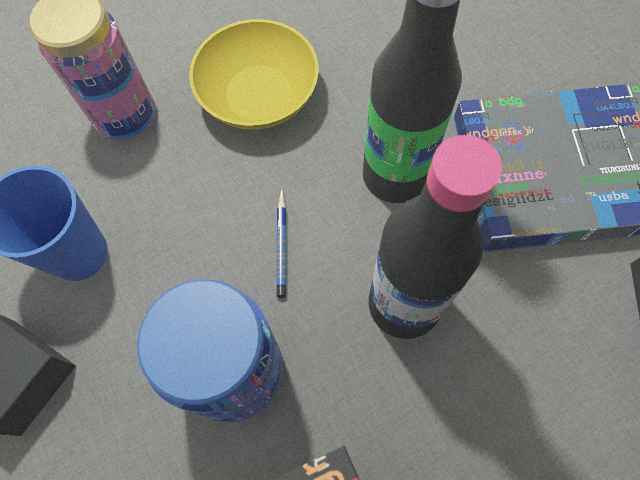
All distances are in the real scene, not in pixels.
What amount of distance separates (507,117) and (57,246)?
0.379 metres

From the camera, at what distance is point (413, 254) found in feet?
1.011

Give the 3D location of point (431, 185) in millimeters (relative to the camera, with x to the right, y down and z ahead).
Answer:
(51, -25, 256)

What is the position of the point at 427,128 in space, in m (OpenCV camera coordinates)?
(0.074, -0.077, 0.387)

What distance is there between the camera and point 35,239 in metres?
0.462

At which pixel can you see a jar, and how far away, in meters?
(210,351), 0.331 meters

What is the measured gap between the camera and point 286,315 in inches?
18.14

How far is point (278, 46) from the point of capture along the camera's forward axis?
21.26 inches

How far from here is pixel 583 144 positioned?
48.2 cm

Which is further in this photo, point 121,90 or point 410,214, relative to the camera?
point 121,90

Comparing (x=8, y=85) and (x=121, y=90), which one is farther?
(x=8, y=85)

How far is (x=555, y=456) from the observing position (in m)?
0.417

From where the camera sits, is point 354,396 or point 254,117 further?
point 254,117

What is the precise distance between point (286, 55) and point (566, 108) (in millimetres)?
260

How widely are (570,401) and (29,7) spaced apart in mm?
635

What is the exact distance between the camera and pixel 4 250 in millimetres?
406

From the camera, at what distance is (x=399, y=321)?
1.328 ft

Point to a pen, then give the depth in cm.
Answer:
(281, 249), 47.3 cm

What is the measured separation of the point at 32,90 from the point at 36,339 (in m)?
0.254
